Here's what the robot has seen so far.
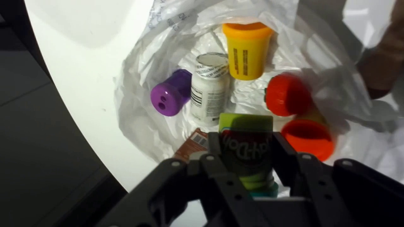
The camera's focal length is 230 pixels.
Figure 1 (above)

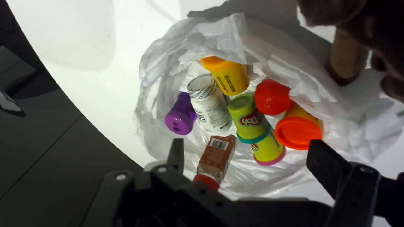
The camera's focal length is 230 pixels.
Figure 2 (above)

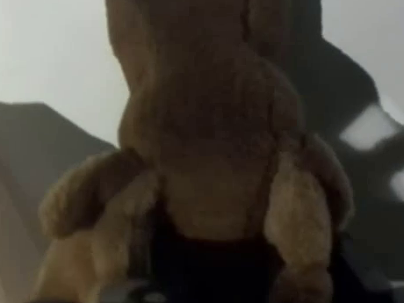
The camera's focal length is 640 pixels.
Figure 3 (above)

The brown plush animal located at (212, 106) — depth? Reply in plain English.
Its depth is about 15.7 cm.
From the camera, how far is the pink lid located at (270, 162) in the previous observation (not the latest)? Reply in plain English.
Somewhere near 34.0 cm.
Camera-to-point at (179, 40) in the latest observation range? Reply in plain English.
I'd say 16.1 cm.
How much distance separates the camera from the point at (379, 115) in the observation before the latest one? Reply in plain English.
22.1 cm from the camera.
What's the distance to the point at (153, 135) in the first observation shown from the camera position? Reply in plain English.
Approximately 34.9 cm.
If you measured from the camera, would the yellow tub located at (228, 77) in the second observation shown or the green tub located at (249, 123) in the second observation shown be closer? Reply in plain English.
Closer: the yellow tub
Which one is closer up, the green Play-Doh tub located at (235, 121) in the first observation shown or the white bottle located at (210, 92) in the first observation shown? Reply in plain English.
The green Play-Doh tub.
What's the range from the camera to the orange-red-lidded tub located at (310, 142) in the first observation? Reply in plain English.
22.9 cm or so.
